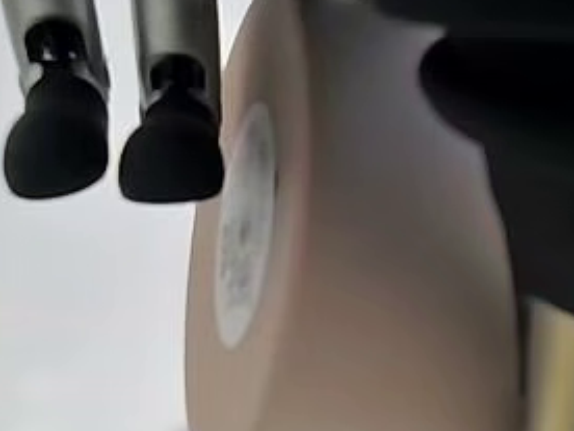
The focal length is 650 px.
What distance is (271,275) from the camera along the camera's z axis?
101mm

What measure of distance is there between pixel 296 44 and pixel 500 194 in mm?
42

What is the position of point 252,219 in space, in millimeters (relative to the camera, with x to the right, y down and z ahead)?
(-6, 1, 114)

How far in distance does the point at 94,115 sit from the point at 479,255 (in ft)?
0.243

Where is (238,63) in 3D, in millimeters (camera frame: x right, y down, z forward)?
(-11, -32, 138)

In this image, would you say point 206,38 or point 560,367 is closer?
point 560,367

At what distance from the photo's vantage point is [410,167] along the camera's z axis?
0.095 metres

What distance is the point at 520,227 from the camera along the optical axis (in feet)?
0.257

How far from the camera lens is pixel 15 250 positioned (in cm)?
66.3

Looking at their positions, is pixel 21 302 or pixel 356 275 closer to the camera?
pixel 356 275

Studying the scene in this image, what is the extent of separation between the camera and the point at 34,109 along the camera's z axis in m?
0.119

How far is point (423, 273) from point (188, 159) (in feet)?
0.163

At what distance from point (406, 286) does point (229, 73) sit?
0.073 meters

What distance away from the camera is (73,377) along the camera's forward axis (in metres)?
0.713

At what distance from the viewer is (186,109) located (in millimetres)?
124

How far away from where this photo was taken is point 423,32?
9.5 centimetres

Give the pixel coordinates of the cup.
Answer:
(323,313)

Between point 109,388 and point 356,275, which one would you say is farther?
point 109,388
